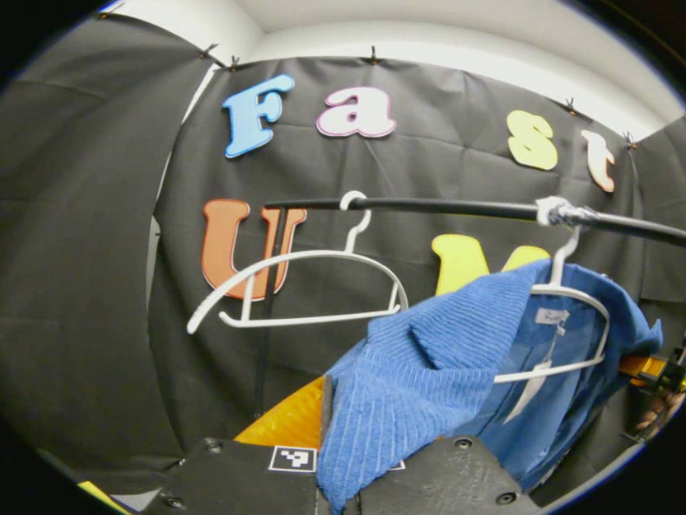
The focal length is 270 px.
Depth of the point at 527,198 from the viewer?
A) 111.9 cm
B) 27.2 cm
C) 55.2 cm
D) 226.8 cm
C
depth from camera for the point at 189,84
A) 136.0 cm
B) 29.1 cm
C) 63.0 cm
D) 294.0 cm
C
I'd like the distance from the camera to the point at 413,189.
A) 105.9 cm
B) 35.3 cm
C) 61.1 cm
C
